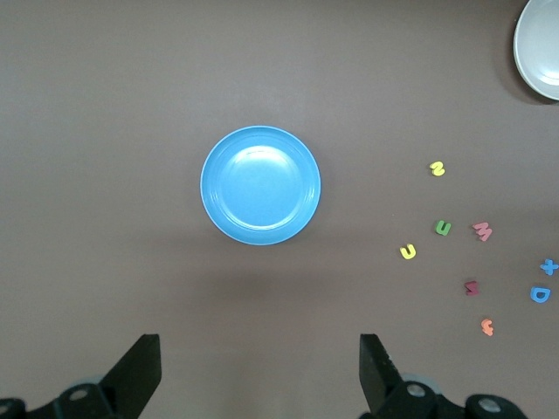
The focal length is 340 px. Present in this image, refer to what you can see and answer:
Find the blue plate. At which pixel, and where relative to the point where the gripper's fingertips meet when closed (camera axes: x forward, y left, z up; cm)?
(260,185), offset (41.2, 2.6, 10.9)

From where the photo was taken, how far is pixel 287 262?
1.982ft

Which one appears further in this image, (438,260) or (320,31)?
(438,260)

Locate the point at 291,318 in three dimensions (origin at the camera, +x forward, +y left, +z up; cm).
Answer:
(61.9, -1.7, -19.2)

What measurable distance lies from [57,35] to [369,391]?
2.173 feet

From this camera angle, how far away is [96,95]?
54.9 cm

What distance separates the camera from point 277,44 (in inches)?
21.66

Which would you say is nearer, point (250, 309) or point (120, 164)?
point (120, 164)

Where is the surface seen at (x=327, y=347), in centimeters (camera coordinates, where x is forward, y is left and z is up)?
(63.1, -8.4, -25.2)

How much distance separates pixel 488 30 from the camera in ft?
1.850

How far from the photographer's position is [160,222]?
58.3 cm

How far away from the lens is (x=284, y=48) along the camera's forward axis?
0.552 metres

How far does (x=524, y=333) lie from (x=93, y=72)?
90.5 centimetres

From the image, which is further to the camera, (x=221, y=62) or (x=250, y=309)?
(x=250, y=309)

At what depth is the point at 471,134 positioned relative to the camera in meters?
0.587

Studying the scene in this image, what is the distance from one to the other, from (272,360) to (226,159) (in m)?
0.379

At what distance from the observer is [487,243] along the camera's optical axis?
617 millimetres

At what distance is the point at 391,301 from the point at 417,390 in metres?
0.556
